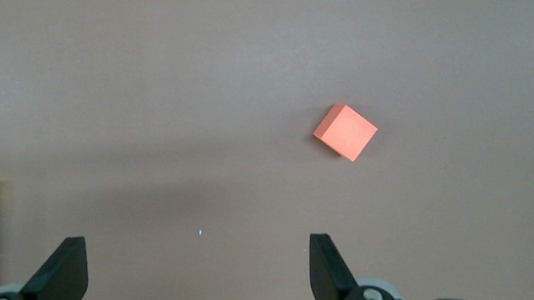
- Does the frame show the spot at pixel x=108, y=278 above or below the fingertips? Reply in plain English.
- In the frame, the spot at pixel x=108, y=278 is below the fingertips.
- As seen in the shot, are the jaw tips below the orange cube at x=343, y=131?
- Yes.
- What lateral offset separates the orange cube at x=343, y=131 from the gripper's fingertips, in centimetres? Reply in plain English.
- In the left-right direction, the orange cube at x=343, y=131 is displaced from the claw by 19.0 cm to the right.
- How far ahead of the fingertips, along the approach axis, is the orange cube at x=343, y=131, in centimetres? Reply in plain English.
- Along where the gripper points, the separation between its tips and the orange cube at x=343, y=131 is 38.6 cm.
